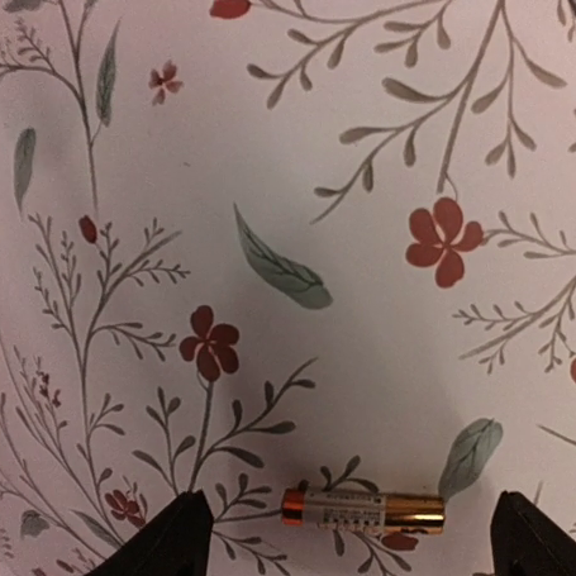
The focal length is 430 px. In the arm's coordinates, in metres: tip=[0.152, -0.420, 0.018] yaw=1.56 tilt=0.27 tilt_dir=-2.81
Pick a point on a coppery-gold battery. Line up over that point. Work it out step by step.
Coppery-gold battery: pixel (363, 510)
Where the gripper would land: (357, 481)
Offset right in the image ≈ 0.002 m
Offset up in the image ≈ -0.006 m
Image right, in the arm's axes = (cos(yaw), sin(yaw)) = (cos(1.56), sin(1.56)) = (0.011, 1.000)
Image up, in the arm's axes = (-sin(yaw), cos(yaw)) = (-1.000, 0.011)
Move = offset right · image right + offset up · image up = 0.002 · (0.011, 1.000) + (-0.006) · (-1.000, 0.011) = (0.006, 0.002) m
Target = tip + move = (0.152, -0.420) + (0.006, 0.002) = (0.158, -0.418) m
Distance to move = √(0.006² + 0.002²) = 0.006 m
Lined up before the move (within 0.02 m)? 0.006 < 0.02, so yes
